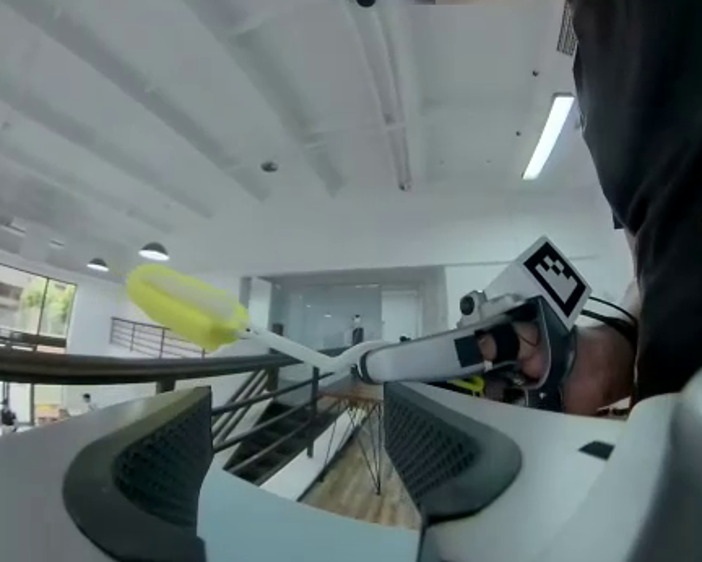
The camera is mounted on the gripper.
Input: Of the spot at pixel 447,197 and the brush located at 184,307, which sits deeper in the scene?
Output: the spot at pixel 447,197
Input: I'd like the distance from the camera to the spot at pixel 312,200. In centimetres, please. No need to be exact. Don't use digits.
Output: four hundred fifteen centimetres
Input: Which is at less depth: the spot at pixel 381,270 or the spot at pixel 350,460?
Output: the spot at pixel 350,460
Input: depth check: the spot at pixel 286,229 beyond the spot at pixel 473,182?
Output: yes
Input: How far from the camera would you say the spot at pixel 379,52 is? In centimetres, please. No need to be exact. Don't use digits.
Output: one hundred sixty-seven centimetres
